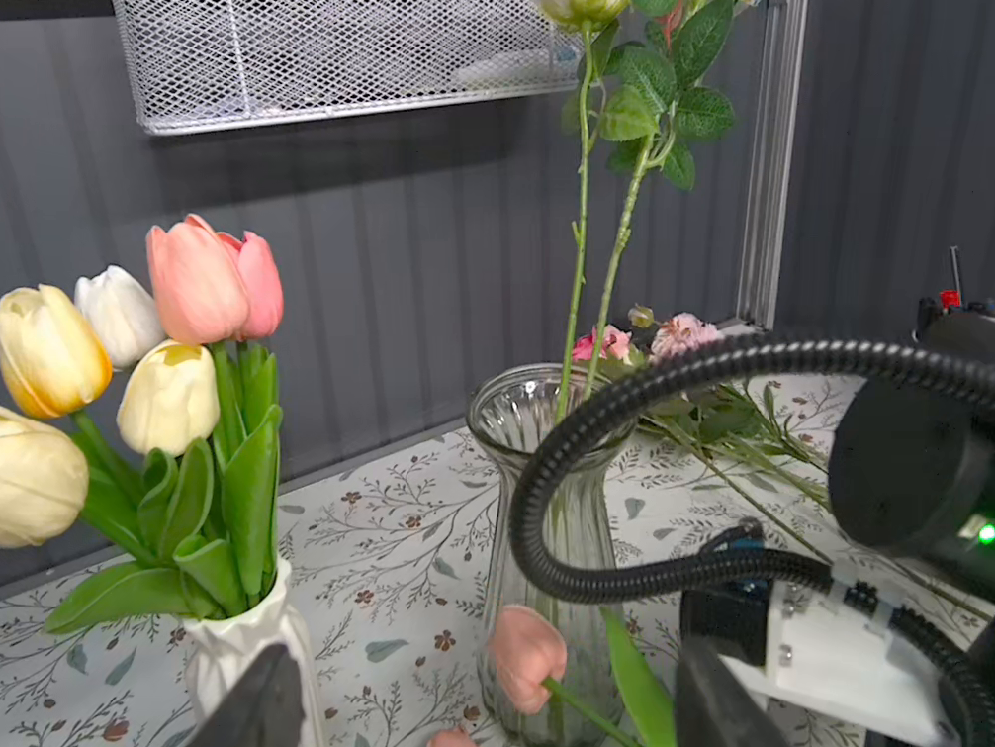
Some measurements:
Which side of the gripper, left or right, faces away from the white vase in the camera image?
Answer:
Right
Would you disagree or agree with calling it a mistake to say the white vase is left of the gripper from the camera's view?
Answer:
Disagree
